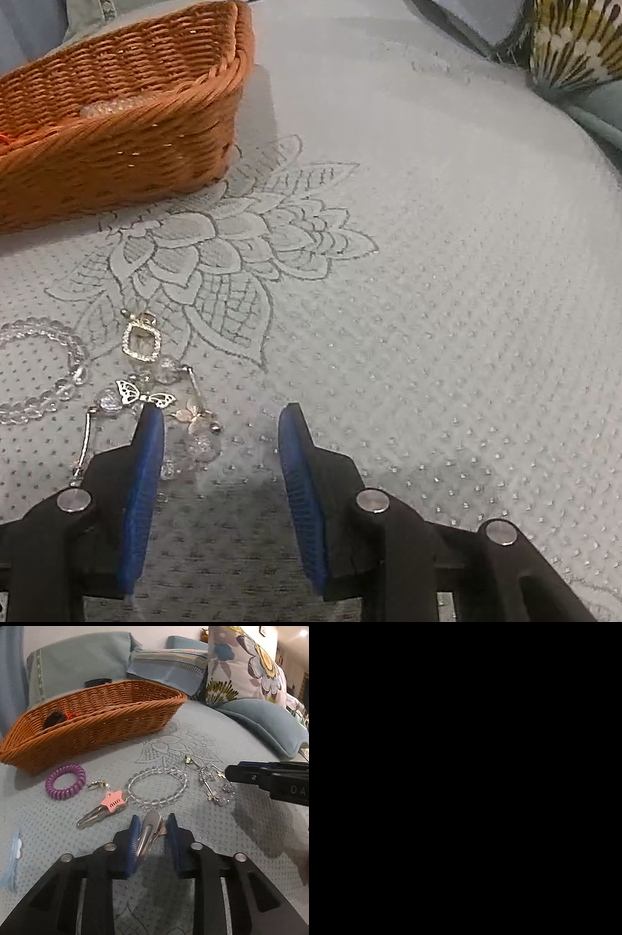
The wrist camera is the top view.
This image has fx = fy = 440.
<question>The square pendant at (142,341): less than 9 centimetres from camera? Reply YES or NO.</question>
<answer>NO</answer>
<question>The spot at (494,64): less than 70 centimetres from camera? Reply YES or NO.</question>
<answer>YES</answer>
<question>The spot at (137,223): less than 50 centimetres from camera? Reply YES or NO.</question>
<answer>YES</answer>
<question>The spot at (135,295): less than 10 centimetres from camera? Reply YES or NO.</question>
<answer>NO</answer>
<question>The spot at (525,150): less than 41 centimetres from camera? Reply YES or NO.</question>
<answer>YES</answer>
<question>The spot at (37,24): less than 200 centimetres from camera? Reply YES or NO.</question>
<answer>YES</answer>
